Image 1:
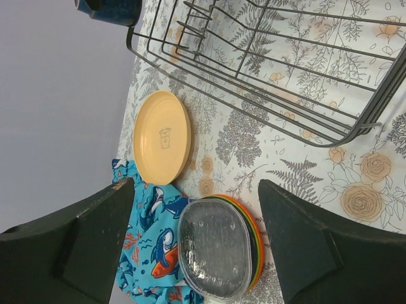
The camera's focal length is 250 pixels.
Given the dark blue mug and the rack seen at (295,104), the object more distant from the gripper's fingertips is the dark blue mug.
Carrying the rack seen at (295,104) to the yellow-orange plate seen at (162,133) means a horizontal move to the left in the frame.
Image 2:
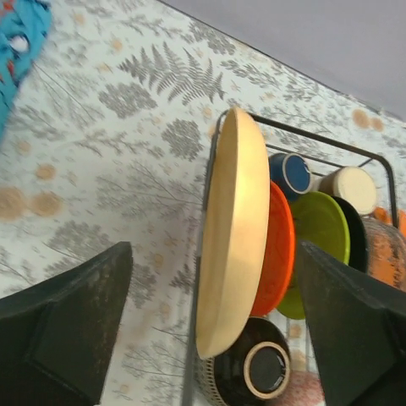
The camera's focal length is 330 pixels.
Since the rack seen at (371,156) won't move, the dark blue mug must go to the right in the image to meet it.
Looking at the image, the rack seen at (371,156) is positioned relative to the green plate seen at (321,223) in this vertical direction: up.
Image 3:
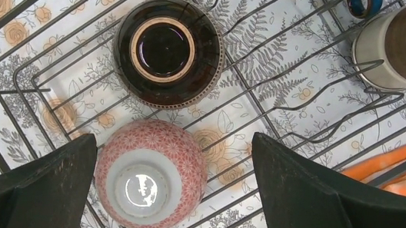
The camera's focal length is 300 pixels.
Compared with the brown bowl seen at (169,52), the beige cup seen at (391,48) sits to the right in the photo.
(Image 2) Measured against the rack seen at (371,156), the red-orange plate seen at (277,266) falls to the left in the image.
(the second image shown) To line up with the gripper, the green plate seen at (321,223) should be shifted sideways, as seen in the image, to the left.
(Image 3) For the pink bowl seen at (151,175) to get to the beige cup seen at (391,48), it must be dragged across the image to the right.
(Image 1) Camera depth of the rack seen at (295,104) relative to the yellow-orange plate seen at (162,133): closer.
